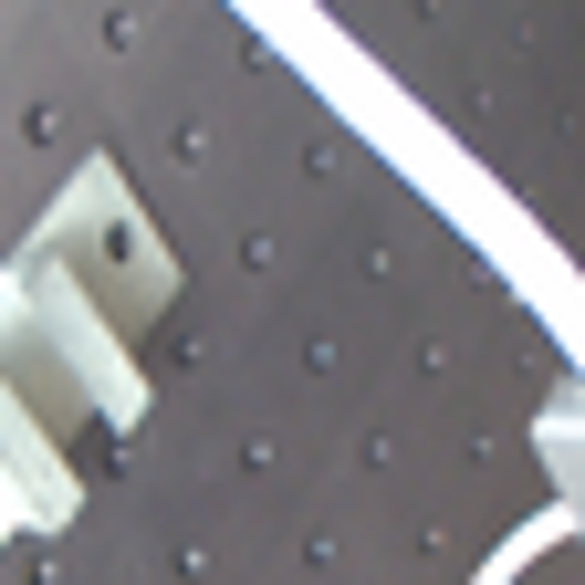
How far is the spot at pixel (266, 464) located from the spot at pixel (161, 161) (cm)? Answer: 6 centimetres
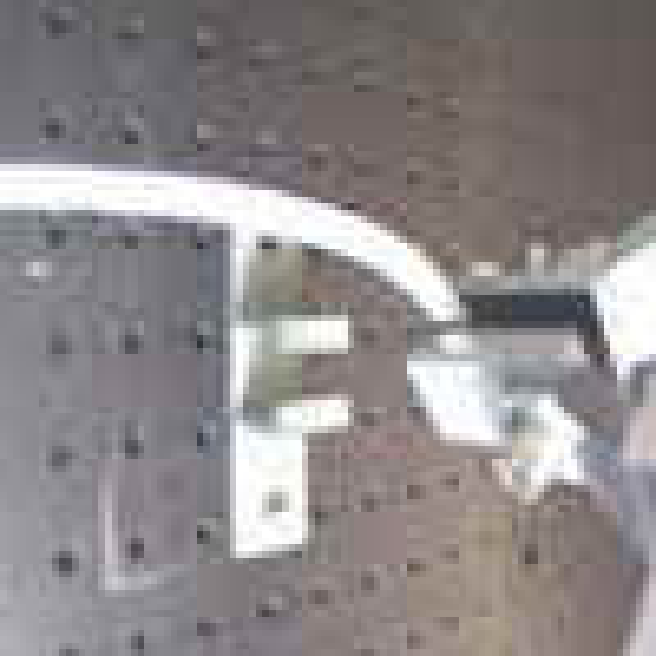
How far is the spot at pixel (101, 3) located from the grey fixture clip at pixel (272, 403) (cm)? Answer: 11 centimetres
